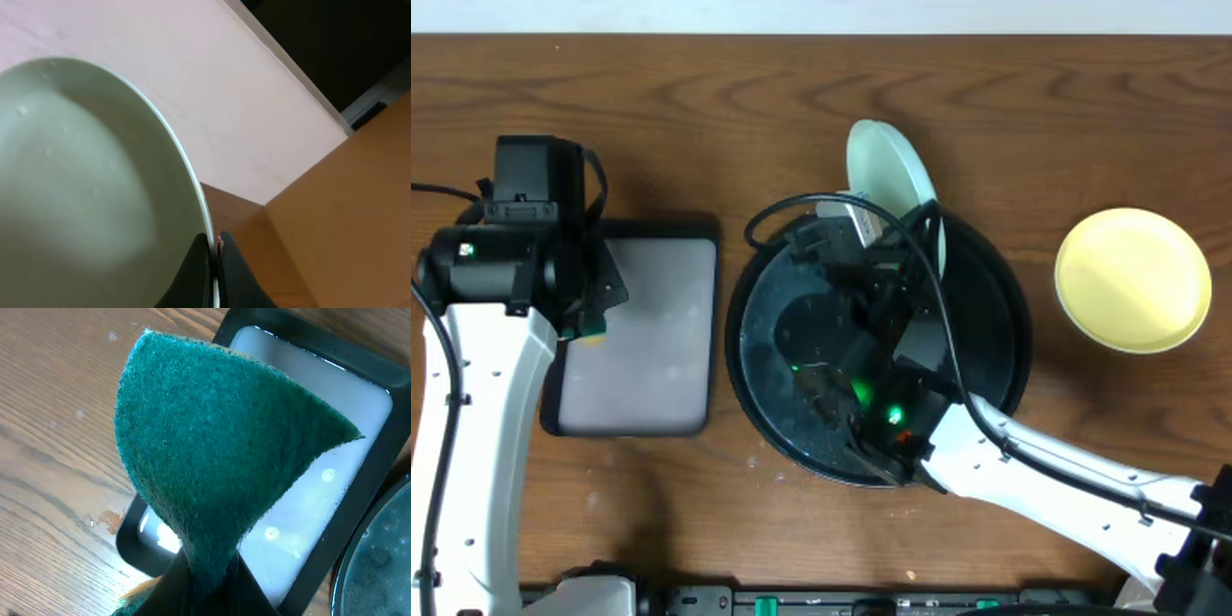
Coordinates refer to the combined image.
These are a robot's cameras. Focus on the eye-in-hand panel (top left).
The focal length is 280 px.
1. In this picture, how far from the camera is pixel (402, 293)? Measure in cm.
56.5 cm
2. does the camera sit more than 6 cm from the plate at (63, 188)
yes
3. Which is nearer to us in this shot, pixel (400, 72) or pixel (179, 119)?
pixel (179, 119)
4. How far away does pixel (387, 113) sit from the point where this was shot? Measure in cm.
69.4 cm
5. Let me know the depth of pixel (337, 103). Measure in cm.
74.0 cm
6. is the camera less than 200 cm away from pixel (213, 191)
yes
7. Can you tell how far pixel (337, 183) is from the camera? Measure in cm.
75.0 cm
